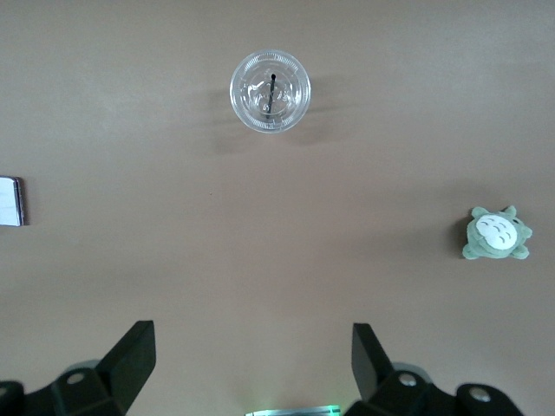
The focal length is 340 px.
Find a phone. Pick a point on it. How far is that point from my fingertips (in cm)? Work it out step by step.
Where the fingertips would meet: at (257, 331), depth ≈ 16.4 cm
Phone: at (10, 202), depth ≈ 56.9 cm
Ahead = object depth − fingertip depth = 56.9 − 16.4 = 40.5 cm
Right of the fingertips ≈ -45.0 cm
Down from the fingertips ≈ -7.2 cm
Total distance = √(ahead² + right² + down²) = √(40.5² + (-45.0)² + (-7.2)²) = 61.0 cm
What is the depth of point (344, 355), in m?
0.66
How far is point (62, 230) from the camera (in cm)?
59.8
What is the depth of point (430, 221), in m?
0.59
